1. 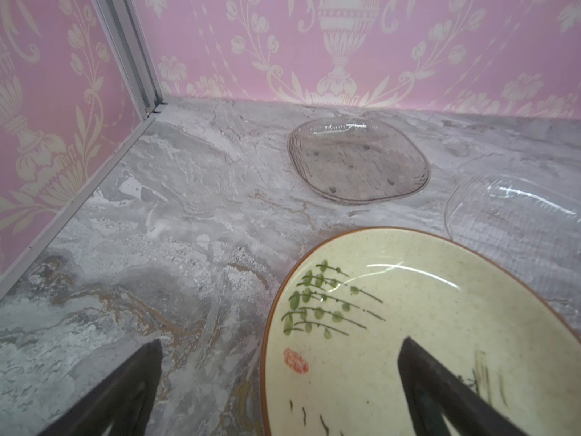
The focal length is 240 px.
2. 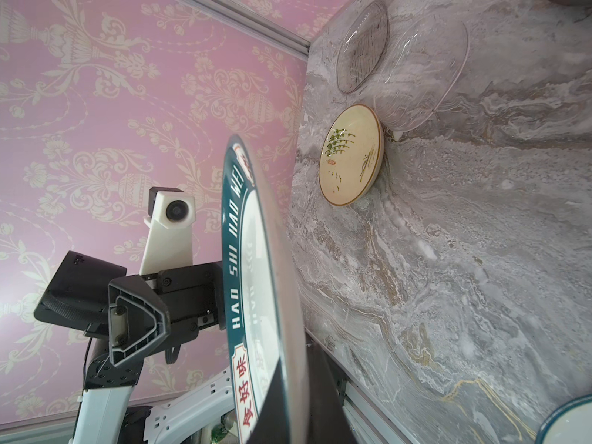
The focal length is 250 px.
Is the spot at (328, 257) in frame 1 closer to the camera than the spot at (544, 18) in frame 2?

yes

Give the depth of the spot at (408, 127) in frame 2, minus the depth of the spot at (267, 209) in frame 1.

13.7 centimeters

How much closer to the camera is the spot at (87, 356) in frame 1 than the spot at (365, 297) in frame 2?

27.8 centimeters

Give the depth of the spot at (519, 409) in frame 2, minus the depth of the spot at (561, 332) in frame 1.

8.8 centimeters

